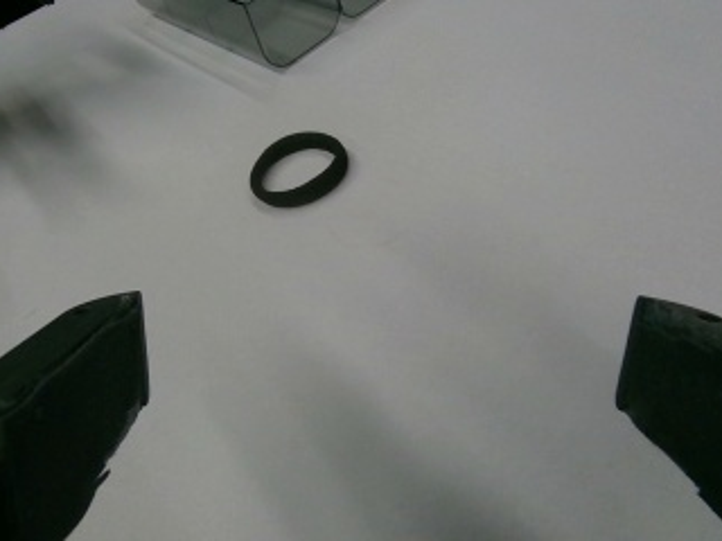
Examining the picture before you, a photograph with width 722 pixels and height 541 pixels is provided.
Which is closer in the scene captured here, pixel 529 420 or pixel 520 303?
pixel 529 420

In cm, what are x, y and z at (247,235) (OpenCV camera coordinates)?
(-5.2, -1.6, 22.0)

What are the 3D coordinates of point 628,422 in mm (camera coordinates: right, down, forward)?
(76, 44, 145)

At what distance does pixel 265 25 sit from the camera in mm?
321

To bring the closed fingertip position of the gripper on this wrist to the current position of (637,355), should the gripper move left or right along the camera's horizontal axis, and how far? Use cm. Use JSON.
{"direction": "right", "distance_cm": 4.4}

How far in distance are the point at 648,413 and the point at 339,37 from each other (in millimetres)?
281

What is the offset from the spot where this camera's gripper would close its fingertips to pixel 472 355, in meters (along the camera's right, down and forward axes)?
(0.035, 0.022, 0.053)

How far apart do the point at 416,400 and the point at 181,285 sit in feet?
0.377

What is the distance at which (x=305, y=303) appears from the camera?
192 millimetres

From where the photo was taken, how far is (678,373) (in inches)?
3.02

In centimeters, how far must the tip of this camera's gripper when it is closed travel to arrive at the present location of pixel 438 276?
7.9

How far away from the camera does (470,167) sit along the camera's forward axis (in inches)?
8.44

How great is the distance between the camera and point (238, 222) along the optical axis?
226mm

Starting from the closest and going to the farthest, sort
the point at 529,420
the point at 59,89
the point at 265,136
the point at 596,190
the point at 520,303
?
the point at 529,420 < the point at 520,303 < the point at 596,190 < the point at 265,136 < the point at 59,89

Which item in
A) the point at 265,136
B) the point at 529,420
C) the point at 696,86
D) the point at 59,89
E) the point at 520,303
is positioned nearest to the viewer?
the point at 529,420

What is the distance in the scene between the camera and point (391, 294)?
0.610ft

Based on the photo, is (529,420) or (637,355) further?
(529,420)

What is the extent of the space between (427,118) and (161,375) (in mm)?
167

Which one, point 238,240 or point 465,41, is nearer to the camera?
point 238,240

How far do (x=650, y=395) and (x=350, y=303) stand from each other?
117 millimetres

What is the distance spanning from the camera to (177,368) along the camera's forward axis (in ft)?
0.613

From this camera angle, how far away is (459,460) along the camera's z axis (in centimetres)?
14.8

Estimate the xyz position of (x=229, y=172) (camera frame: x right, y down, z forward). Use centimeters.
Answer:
(-6.8, -5.0, 24.8)

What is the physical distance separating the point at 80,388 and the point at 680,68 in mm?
260

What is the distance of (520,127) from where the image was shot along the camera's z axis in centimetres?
22.2

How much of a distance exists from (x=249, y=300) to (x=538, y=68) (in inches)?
7.00

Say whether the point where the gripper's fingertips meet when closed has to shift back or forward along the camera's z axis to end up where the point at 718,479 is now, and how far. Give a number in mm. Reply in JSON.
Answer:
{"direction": "back", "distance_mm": 40}
